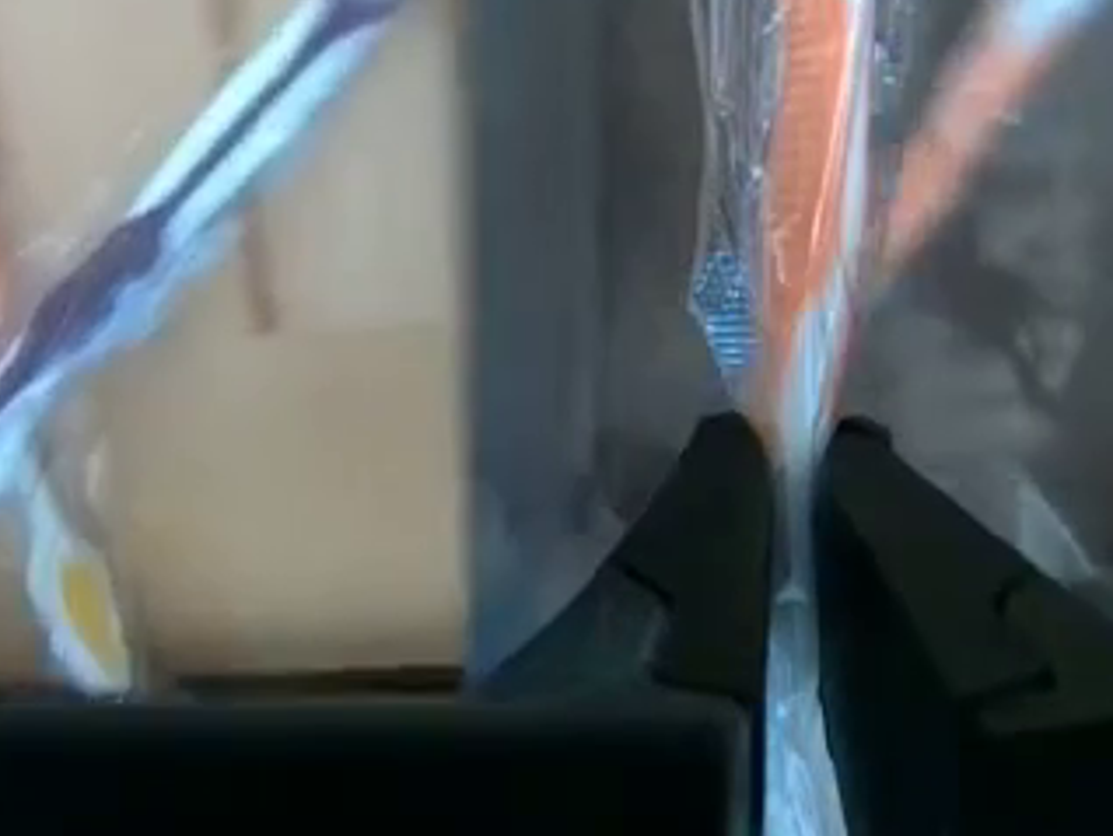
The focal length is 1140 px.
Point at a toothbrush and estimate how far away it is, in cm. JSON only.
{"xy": [99, 309], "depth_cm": 21.1}
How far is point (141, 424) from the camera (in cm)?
22.3
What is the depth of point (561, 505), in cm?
22.3
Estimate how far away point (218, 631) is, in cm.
23.1
